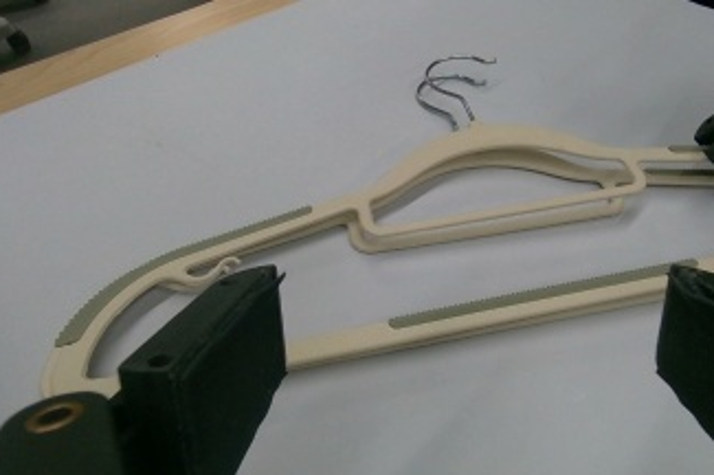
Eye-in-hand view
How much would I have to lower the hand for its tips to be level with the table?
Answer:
0.098 meters
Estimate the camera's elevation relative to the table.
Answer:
0.192 meters
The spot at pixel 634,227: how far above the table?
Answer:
0.000 meters
